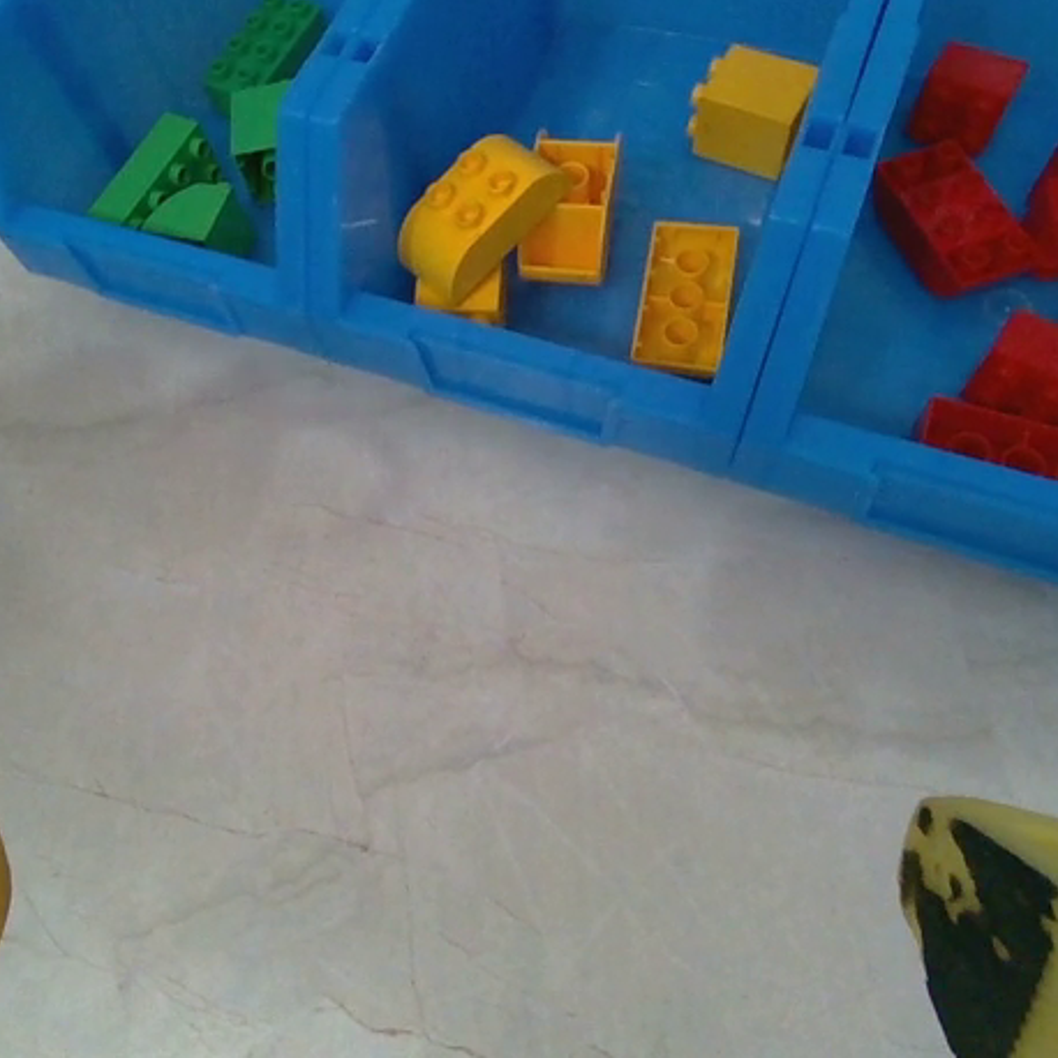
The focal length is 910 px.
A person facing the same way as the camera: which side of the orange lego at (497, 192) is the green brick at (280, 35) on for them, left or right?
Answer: left
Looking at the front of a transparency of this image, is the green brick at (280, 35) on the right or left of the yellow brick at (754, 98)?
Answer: left
